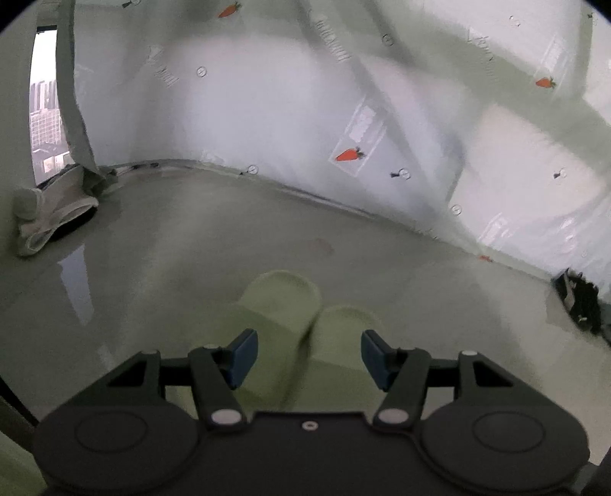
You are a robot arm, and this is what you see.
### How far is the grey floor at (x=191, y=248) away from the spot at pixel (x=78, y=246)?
20.4 cm

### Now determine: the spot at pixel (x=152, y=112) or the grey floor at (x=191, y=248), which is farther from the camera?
the spot at pixel (x=152, y=112)

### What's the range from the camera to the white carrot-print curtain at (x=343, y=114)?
58.2 cm

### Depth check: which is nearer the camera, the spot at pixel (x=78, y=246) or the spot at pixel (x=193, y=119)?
the spot at pixel (x=78, y=246)

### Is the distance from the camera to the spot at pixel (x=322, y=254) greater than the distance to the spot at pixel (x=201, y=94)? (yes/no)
no

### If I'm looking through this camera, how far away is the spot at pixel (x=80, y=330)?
25.5 cm

